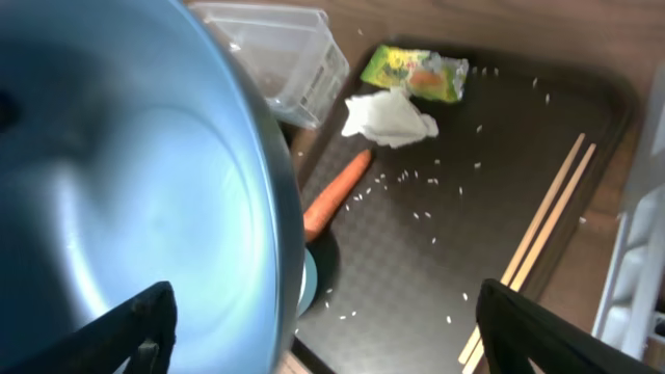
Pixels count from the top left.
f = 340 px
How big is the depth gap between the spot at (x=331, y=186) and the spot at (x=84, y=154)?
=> approx. 0.233 metres
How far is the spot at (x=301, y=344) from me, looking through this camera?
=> approx. 0.391 metres
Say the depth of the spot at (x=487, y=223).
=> approx. 0.333 metres
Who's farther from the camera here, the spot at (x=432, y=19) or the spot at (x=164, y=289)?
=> the spot at (x=432, y=19)
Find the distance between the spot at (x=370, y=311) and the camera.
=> approx. 0.364 metres
